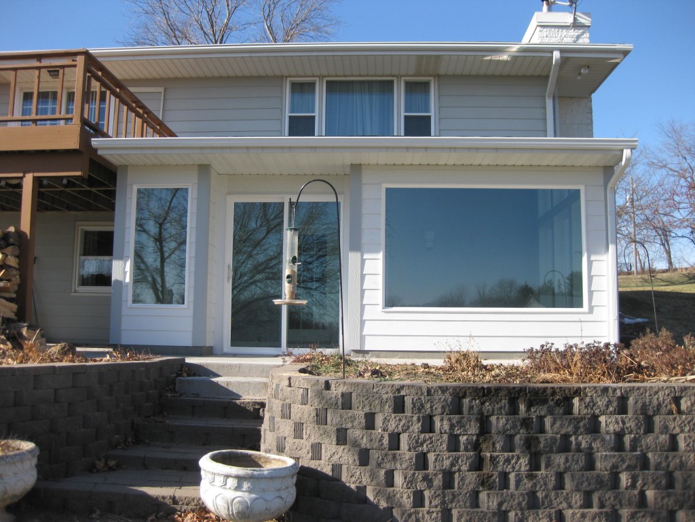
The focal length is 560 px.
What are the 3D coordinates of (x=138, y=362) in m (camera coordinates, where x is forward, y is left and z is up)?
(5.27, 1.96, -0.95)

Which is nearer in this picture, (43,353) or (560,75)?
(43,353)

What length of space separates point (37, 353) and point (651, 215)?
23762mm

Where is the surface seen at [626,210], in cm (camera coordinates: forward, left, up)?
(2414, -1202, 218)

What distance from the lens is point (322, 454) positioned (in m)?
3.84

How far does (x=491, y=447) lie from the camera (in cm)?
367

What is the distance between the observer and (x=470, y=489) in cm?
362

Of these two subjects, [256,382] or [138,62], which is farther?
[138,62]

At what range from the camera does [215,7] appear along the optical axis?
1902 centimetres

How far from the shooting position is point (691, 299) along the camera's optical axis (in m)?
13.9

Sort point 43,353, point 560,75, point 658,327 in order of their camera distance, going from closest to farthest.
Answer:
point 43,353 < point 560,75 < point 658,327

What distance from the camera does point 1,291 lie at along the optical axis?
649 cm

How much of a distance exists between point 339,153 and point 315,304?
2.17 meters

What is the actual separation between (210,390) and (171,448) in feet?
2.90

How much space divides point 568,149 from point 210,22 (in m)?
15.7

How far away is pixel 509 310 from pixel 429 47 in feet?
13.9

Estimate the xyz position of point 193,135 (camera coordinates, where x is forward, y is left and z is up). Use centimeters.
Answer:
(925, 253, 206)

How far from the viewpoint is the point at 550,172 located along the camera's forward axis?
720 centimetres

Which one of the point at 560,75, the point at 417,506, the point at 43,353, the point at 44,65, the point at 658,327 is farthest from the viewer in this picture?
the point at 658,327

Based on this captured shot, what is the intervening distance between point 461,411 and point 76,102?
234 inches

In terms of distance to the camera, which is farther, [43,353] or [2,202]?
[2,202]

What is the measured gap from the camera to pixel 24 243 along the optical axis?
6820mm

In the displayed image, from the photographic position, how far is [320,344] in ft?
25.5
